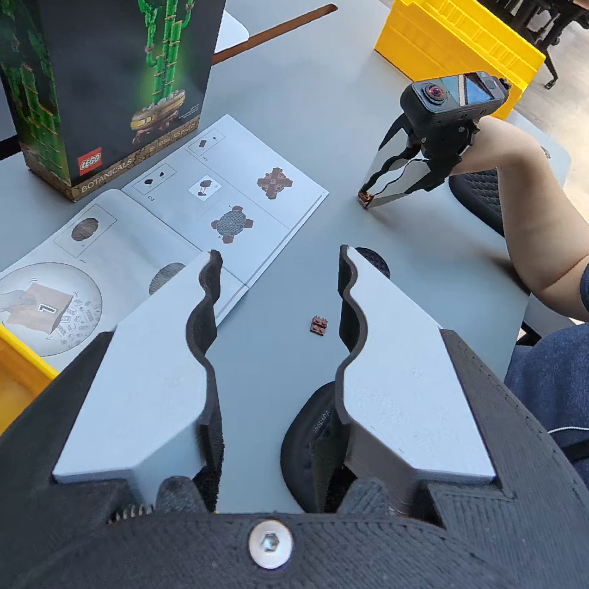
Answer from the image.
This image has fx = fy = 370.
Q: Is the surface at (306, 469) nearer the camera than the surface at (346, 44) is?
Options: Yes | No
A: Yes
Q: Please report the distance between the lens and the surface at (448, 141).
Options: 41.9 cm | 72.4 cm
A: 41.9 cm
Q: how far away is the surface at (237, 409) from the camera in this shot
Options: 34.2 cm | 48.1 cm | 67.7 cm | 24.3 cm
A: 34.2 cm
Q: Judging from the image, how far is the surface at (449, 474) from the surface at (346, 44)?
Options: 558.4 cm | 294.4 cm | 81.8 cm | 155.2 cm
A: 81.8 cm
Q: please estimate depth for the surface at (136, 403)
Options: 7.4 cm | 4.7 cm | 2.9 cm
A: 7.4 cm
Q: Give me the range from the camera to the surface at (9, 102).
Options: 137.3 cm | 63.8 cm | 29.6 cm
A: 29.6 cm
Q: Depth to the surface at (449, 474), please.
Options: 6.4 cm | 13.7 cm | 9.3 cm | 4.4 cm
A: 6.4 cm
